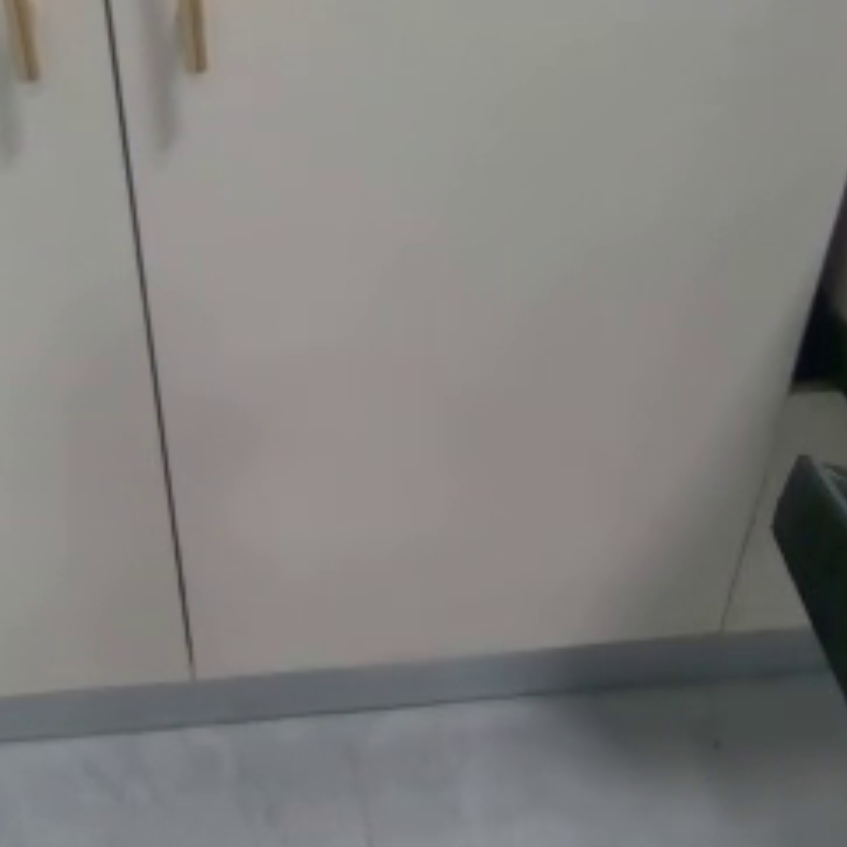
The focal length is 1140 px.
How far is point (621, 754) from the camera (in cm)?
93.6
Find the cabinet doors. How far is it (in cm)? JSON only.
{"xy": [495, 264], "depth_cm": 66.9}
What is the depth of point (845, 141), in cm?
63.6
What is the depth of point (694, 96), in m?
0.613
